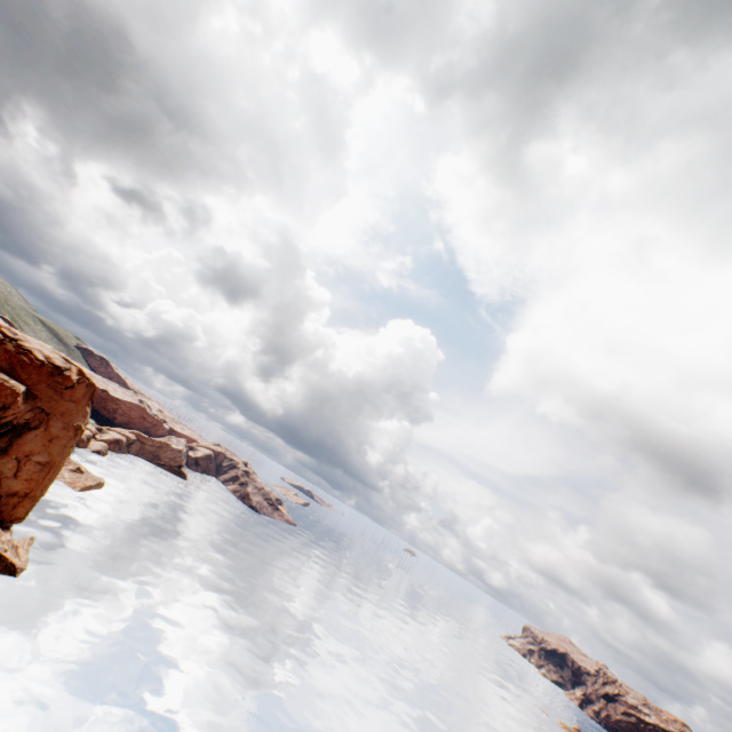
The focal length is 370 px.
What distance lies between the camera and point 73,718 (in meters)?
27.4

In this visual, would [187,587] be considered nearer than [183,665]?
No

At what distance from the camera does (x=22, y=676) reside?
28.2 metres

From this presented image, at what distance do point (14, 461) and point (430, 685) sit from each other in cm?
8025

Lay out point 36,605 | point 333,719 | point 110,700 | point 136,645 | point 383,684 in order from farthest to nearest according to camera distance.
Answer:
point 383,684 → point 333,719 → point 136,645 → point 36,605 → point 110,700

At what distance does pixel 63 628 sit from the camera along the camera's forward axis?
114 ft

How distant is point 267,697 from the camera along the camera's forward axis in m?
41.8

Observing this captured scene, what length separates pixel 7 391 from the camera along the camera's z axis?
40.2m

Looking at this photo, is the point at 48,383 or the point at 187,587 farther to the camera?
the point at 187,587

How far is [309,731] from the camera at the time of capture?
40375 mm

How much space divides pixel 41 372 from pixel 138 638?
32661 millimetres

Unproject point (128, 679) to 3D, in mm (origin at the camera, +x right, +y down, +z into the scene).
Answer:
(-21621, 28603, 33344)

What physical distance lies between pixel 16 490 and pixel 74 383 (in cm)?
1391

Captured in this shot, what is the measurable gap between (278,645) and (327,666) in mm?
9011

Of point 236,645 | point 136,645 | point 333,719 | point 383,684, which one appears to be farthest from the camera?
point 383,684

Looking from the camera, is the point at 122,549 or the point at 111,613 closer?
the point at 111,613

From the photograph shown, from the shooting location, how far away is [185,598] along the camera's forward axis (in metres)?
51.5

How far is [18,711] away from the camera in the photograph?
25688mm

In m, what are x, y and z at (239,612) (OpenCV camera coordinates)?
(-19.48, 37.99, 56.41)

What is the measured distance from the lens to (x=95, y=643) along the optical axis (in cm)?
3516

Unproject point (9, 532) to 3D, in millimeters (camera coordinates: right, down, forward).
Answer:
(-39424, 18415, 40500)

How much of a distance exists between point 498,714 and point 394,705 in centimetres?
3911

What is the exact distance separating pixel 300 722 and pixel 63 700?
24.8 meters
